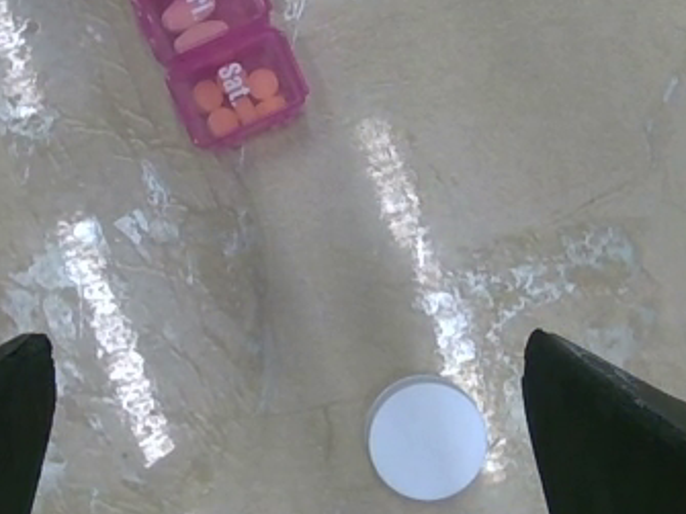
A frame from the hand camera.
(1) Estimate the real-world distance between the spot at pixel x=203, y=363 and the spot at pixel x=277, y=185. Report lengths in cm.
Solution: about 6.5cm
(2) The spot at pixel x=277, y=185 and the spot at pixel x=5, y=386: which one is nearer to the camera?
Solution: the spot at pixel x=5, y=386
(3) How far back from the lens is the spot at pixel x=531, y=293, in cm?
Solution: about 27.4cm
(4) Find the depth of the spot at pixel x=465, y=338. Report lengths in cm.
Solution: about 27.4cm
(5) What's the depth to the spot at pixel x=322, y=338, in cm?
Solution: about 27.2cm
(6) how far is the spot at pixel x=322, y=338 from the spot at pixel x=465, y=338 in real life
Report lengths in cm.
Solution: about 4.8cm
